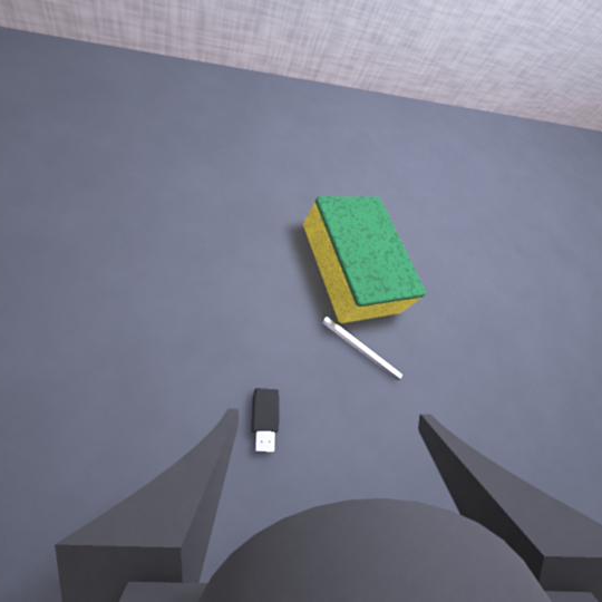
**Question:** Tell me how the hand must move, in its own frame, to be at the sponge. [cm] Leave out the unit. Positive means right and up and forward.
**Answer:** (+4.0, +6.4, +14.4)

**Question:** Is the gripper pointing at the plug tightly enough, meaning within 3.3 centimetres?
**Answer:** nope

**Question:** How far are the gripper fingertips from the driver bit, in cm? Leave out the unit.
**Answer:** 13.4

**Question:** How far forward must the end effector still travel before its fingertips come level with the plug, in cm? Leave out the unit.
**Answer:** 6.6

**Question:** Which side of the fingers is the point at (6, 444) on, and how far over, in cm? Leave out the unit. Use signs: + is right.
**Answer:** -17.6

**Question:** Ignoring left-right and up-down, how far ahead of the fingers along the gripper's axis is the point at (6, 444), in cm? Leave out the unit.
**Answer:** 2.4

